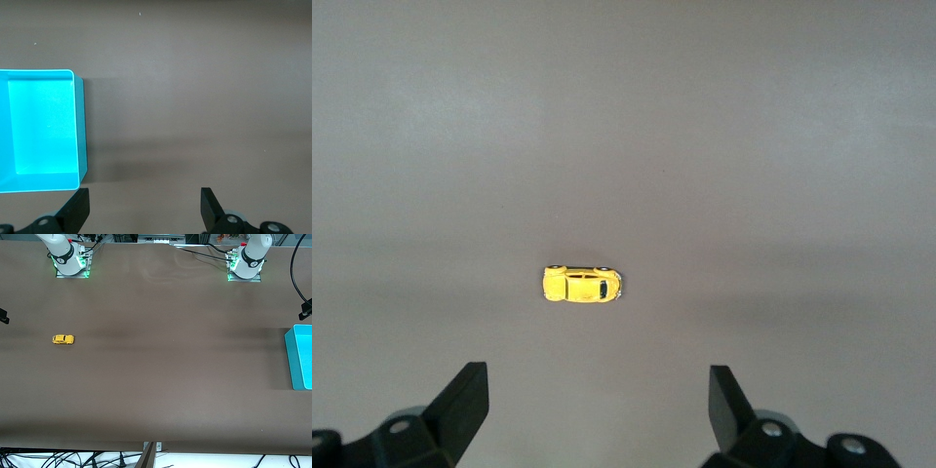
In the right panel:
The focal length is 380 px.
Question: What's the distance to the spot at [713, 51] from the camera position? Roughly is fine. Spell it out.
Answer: Forty-eight centimetres.

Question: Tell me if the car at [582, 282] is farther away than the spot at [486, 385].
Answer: Yes.

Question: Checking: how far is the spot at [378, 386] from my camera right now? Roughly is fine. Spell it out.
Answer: Fifty-eight centimetres.

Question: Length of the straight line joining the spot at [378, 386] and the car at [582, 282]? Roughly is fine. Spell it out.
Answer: Thirty-eight centimetres.

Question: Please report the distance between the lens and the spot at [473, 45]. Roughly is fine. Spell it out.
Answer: Forty-eight centimetres.

